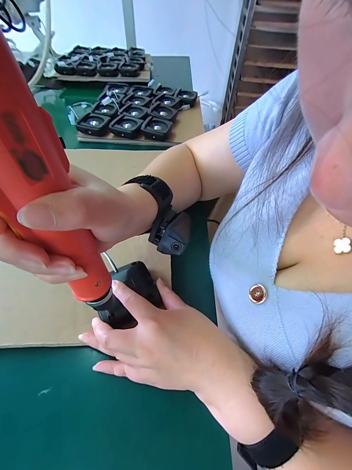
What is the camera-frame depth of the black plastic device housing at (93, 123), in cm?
52.3
